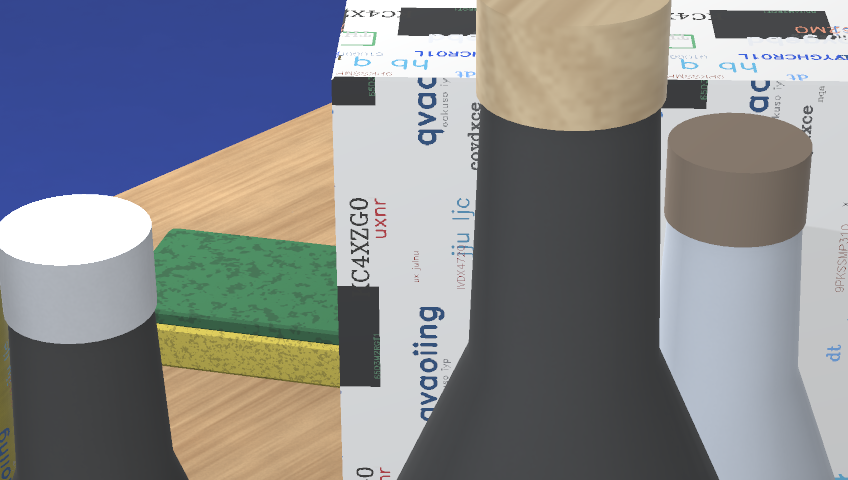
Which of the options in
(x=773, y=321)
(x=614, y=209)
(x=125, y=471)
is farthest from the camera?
(x=773, y=321)

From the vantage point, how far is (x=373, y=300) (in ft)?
1.84

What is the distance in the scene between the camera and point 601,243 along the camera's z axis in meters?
0.33

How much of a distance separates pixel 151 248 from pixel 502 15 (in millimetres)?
118

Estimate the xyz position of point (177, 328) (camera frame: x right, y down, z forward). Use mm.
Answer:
(-93, 34, 797)

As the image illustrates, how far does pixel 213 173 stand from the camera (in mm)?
959

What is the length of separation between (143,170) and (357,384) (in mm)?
1991

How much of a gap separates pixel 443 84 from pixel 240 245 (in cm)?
32.4

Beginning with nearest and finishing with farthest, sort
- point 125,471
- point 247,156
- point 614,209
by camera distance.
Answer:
1. point 614,209
2. point 125,471
3. point 247,156

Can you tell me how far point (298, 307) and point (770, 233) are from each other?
383mm

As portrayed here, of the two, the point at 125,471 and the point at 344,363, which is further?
the point at 344,363

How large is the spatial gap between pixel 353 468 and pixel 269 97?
216.2cm

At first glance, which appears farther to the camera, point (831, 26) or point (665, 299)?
point (831, 26)

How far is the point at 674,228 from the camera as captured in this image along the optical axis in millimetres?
441

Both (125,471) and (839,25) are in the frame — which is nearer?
(125,471)

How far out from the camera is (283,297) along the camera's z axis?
2.636 feet

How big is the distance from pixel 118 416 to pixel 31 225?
0.04 metres

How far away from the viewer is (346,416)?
0.58m

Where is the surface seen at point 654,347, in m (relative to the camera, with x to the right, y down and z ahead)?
(0.038, 0.018, 0.345)

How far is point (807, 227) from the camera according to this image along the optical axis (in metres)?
0.55

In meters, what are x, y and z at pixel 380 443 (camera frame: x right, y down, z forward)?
(-0.012, 0.056, 0.581)

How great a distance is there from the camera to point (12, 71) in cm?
280.6

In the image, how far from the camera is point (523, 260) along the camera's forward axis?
0.33m
